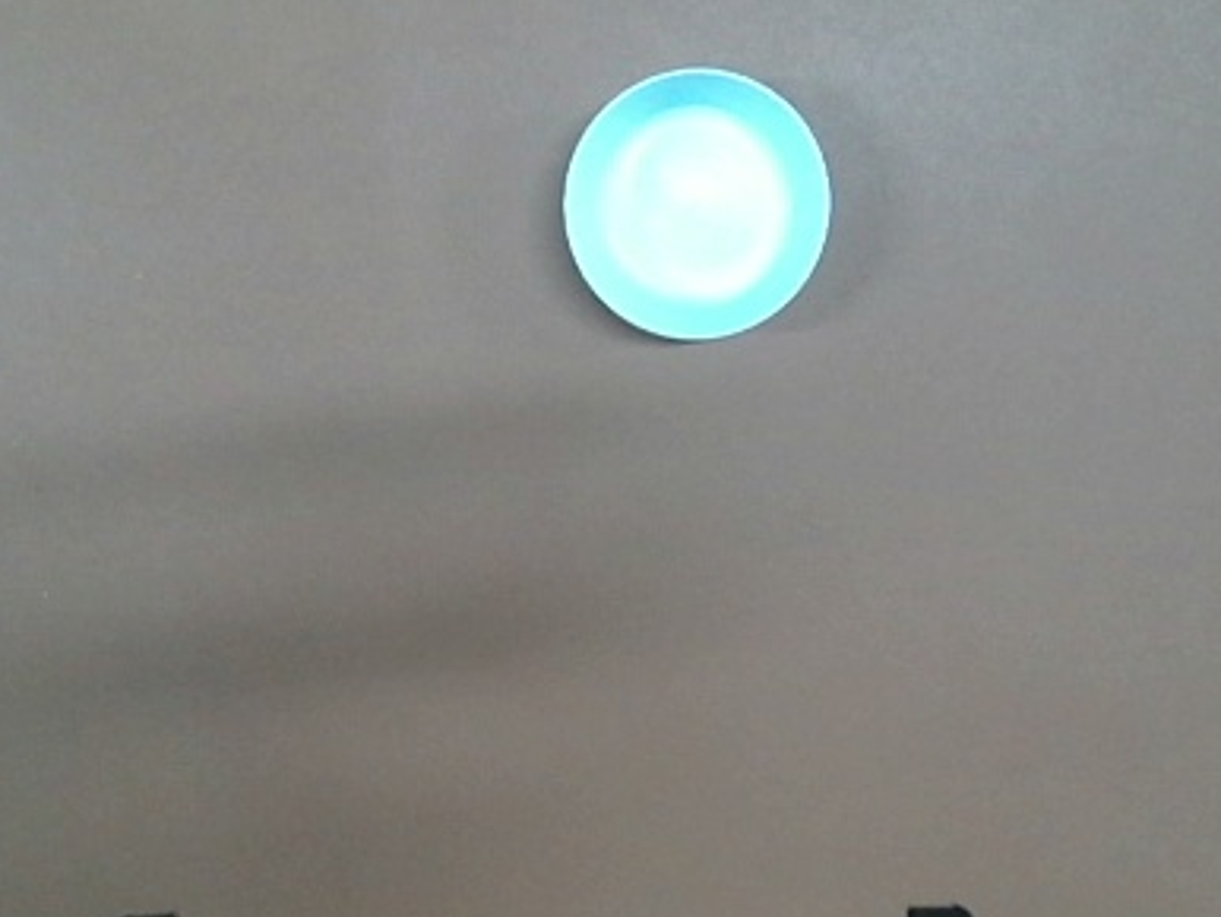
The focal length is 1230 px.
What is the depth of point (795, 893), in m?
0.666
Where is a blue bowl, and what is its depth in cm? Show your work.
Position in the image: (694, 181)
Opposite edges: (697, 71), (697, 339)
Size in pixels = 339 - 71 = 268 px
Physical size ~ 12.4 cm
Distance = focal length * physical size / size in pixels = 1230 * 12.4 / 268 = 56.9 cm
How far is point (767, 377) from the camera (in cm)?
60.9
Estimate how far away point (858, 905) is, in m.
0.666
